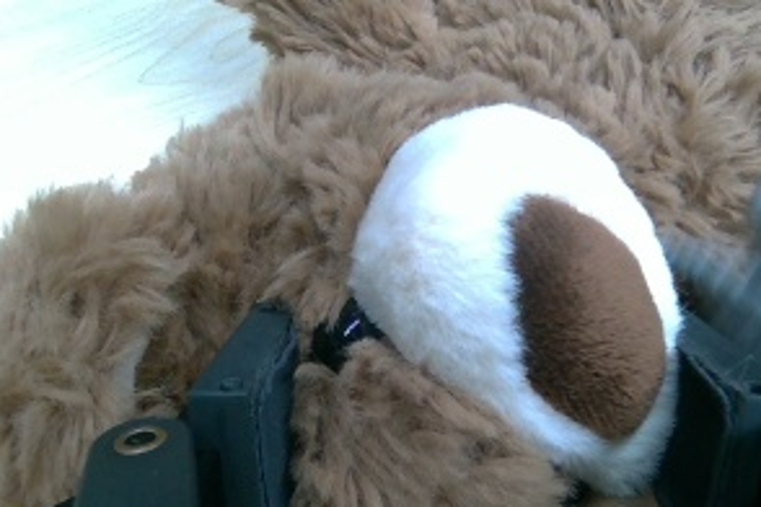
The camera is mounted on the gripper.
<question>Is the dark brown nose more than 10mm in width? (yes/no)</question>
<answer>yes</answer>
<question>From the white muzzle at column 477, row 259, in which camera directions and by how much does the dark brown nose at column 586, row 311 lie? Left/right, up/down, forward/back please.</question>
<answer>right by 16mm, down by 8mm, back by 1mm</answer>
